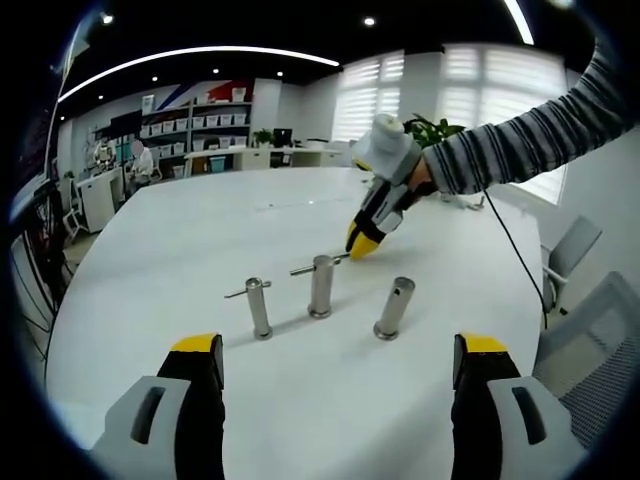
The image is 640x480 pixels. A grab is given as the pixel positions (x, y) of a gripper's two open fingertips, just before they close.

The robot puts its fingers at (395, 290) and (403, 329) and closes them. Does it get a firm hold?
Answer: Yes

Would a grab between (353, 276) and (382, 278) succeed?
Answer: No

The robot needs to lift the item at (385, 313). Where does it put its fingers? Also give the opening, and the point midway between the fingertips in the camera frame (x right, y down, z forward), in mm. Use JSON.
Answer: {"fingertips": [[390, 287], [402, 333]], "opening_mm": 62, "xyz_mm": [58, 59, 187]}

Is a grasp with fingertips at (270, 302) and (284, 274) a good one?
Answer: No

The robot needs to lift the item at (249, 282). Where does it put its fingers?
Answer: [[231, 299], [289, 322]]

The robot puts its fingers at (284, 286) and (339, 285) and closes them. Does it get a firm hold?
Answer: Yes

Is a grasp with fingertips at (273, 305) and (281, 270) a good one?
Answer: No

